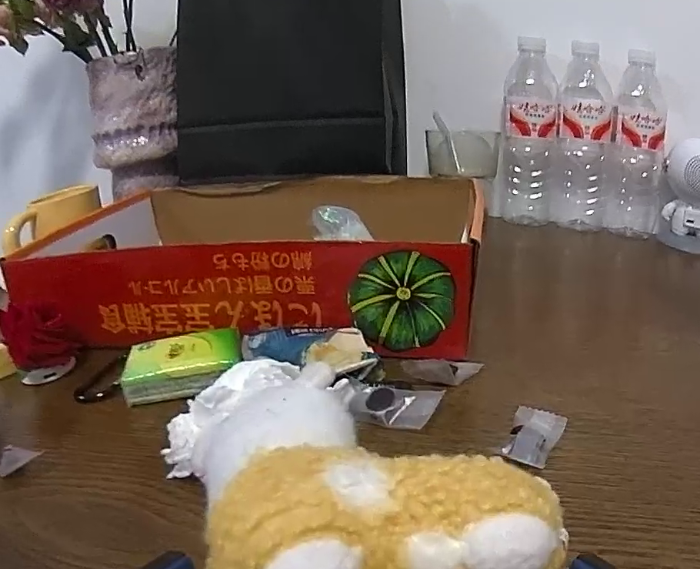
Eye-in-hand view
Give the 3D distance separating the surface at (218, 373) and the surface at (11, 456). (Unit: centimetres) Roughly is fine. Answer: roughly 12 centimetres
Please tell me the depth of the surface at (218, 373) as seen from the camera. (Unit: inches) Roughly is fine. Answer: roughly 12 inches
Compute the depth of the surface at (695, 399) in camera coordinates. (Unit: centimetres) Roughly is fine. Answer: roughly 28 centimetres
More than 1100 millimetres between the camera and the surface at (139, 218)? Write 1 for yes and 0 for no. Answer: 0
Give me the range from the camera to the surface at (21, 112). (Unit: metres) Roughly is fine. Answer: roughly 0.85 metres
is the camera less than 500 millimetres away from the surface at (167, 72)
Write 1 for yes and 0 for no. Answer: 0
